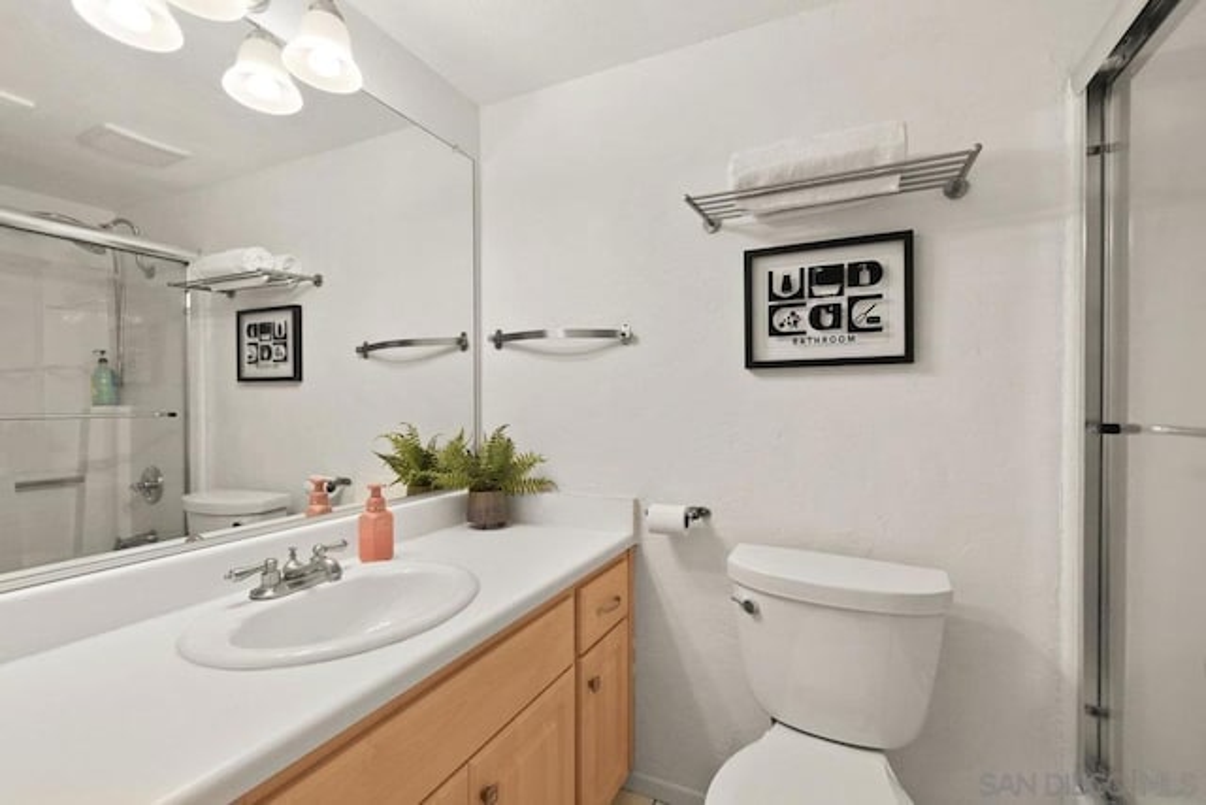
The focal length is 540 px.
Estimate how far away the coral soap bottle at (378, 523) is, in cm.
124.1
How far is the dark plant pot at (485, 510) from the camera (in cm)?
157.5
